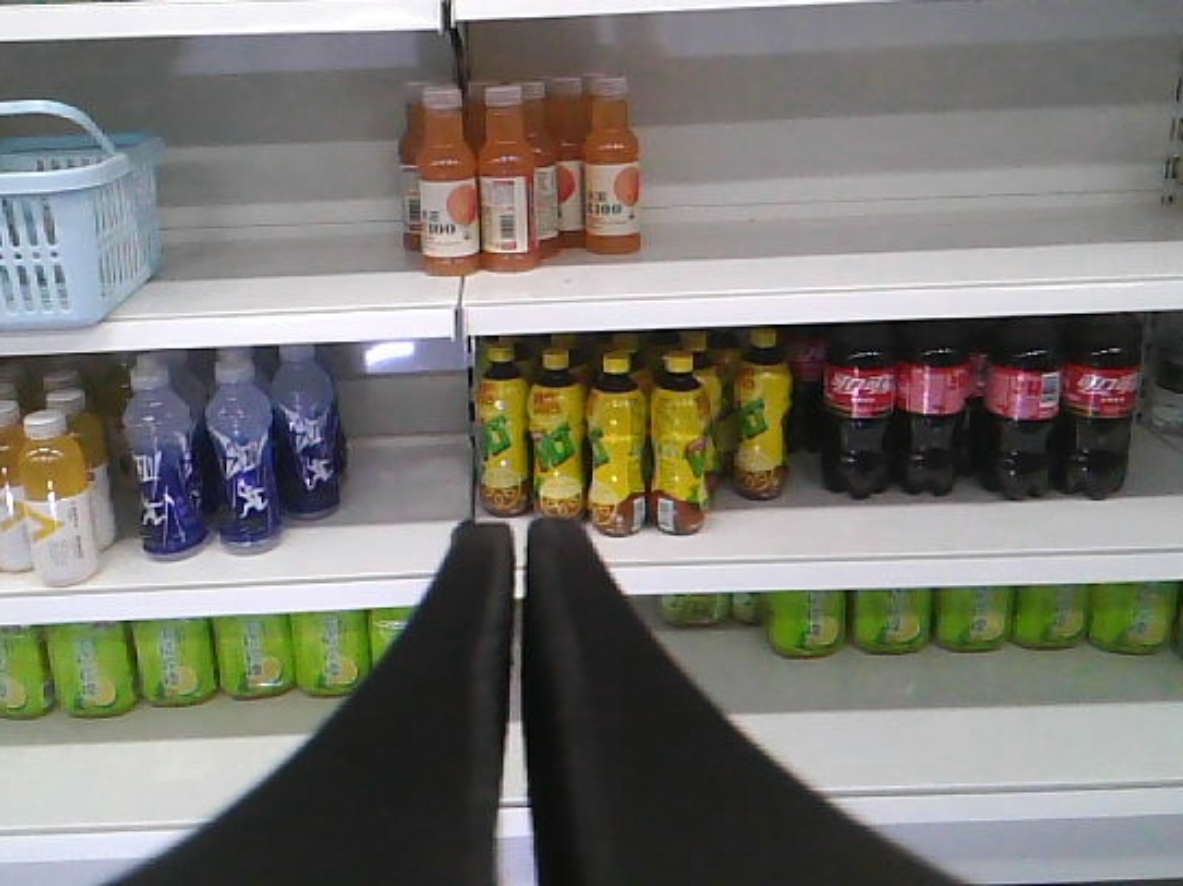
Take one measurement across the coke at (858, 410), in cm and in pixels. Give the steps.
Physical size ≈ 7.2 cm
Edge pixels: (827, 410), (893, 412)
Size in pixels = √((893 − 827)² + (412 − 410)²) = 66 px
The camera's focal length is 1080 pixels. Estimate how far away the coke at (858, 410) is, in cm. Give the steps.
Distance from the camera = focal length × physical size ÷ size in pixels = 1080 × 7.2 ÷ 66 = 117.8 cm
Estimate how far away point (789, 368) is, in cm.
127.4
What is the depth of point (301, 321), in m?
1.052
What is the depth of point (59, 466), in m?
1.119
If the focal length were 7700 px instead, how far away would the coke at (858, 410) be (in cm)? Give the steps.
Distance from the camera = focal length × physical size ÷ size in pixels = 7700 × 7.2 ÷ 66 = 840.0 cm
